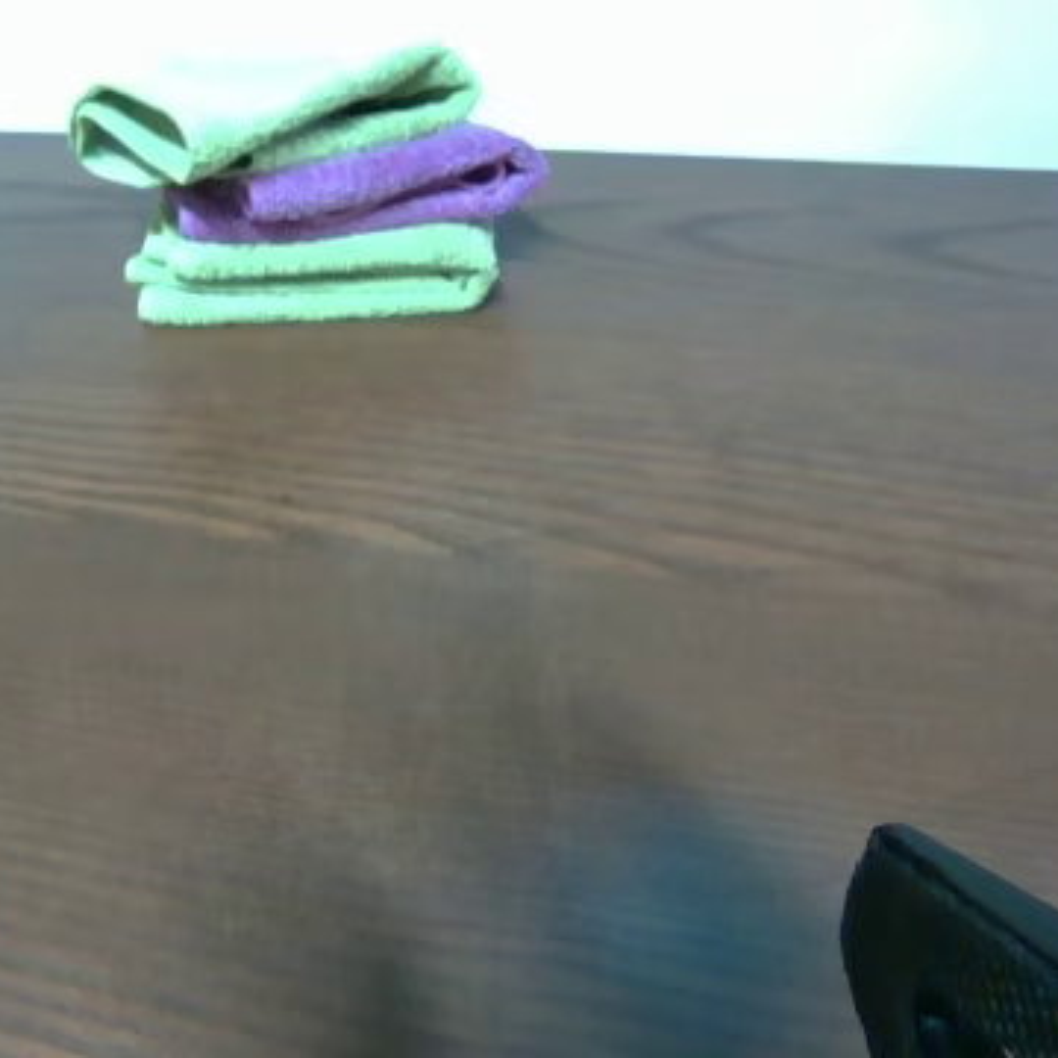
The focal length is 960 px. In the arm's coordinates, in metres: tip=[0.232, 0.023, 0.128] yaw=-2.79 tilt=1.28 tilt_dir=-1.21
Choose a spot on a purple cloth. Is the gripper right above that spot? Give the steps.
Purple cloth: at (462, 174)
Spot straight below the gripper: below the image
Offset right in the image: about 0.022 m
Offset up in the image: about 0.367 m
Image right, in the arm's axes = (cos(yaw), sin(yaw)) = (cos(-2.79), sin(-2.79)) = (-0.939, -0.344)
Image up, in the arm's axes = (-sin(yaw), cos(yaw)) = (0.344, -0.939)
Move = offset right * image right + offset up * image up = 0.022 * (-0.939, -0.344) + 0.367 * (0.344, -0.939) = (0.106, -0.352) m
Target = tip + move = (0.232, 0.023) + (0.106, -0.352) = (0.338, -0.329) m
Length of the move = sqrt(0.106^2 + (-0.352)^2) = 0.368 m
Lined up (within 0.02 m)? 0.368 >= 0.02, so no
